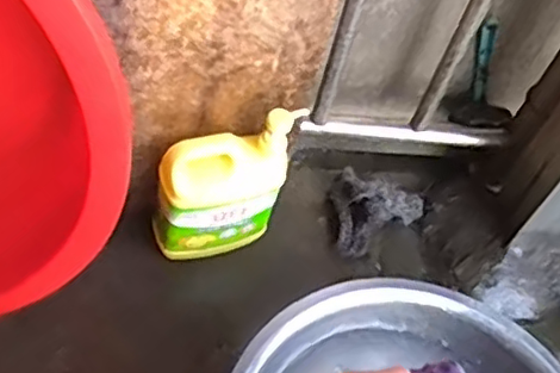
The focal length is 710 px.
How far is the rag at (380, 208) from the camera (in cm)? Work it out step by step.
Edges: (327, 200), (424, 200)
True size across the view ≈ 13.2 cm
Size in pixels = 424 - 327 = 97 px
Distance = focal length · true size / size in pixels = 710 · 13.2 / 97 = 96.6 cm
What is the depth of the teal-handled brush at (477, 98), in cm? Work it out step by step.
Edges: (495, 17), (459, 125)
True size across the view ≈ 14.5 cm
Size in pixels = √((495 - 459)² + (125 - 17)²) = 114 px
Distance = focal length · true size / size in pixels = 710 · 14.5 / 114 = 90.3 cm
